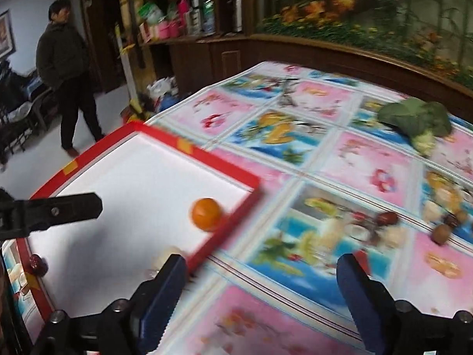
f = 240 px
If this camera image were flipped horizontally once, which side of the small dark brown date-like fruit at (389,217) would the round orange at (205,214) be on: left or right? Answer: right
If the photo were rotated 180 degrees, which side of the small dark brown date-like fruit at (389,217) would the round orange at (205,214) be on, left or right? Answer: right
